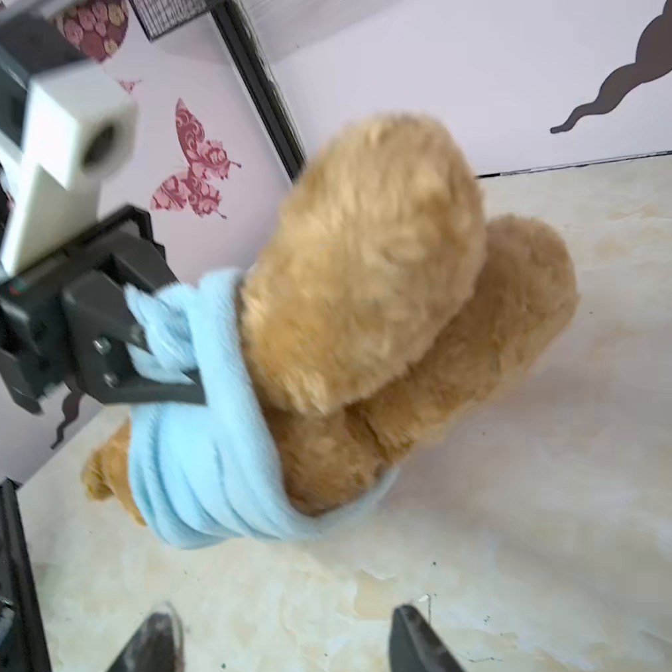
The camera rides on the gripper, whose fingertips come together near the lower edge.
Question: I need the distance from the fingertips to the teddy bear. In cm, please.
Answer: About 8.5 centimeters.

